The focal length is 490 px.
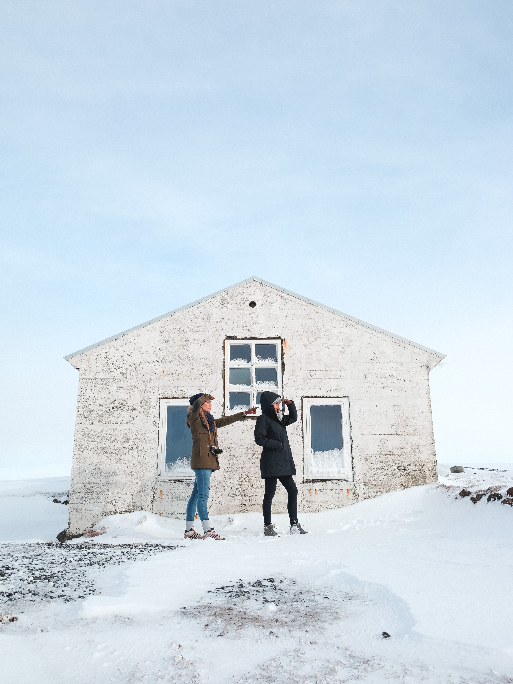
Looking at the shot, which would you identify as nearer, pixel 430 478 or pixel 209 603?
pixel 209 603

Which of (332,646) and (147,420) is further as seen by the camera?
(147,420)

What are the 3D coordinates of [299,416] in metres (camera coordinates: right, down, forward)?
(0.72, 1.26, 8.26)

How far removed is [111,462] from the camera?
8117 millimetres

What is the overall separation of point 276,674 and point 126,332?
717 centimetres

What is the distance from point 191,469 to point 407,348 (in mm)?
4234

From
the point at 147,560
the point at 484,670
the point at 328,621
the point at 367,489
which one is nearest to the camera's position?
the point at 484,670

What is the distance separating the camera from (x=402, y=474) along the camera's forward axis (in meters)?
8.05

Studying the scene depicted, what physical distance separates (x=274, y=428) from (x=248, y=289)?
317cm

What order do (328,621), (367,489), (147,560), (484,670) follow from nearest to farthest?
1. (484,670)
2. (328,621)
3. (147,560)
4. (367,489)

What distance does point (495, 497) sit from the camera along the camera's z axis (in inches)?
219

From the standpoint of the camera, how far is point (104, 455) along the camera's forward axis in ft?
26.7

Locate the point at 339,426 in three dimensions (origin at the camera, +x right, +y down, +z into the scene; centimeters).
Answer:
(142, 145, 844)

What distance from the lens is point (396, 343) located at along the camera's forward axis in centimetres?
864

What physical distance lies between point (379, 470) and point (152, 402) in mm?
3964

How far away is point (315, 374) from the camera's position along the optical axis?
849 centimetres

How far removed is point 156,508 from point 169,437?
1.22 metres

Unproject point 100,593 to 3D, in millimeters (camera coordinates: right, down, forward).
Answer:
(-1058, 1705, 3318)

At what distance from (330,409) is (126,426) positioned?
138 inches

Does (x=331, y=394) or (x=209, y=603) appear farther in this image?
(x=331, y=394)

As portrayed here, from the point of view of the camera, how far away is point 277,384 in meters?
8.49

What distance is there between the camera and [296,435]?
8.16 m

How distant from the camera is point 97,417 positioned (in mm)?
8305
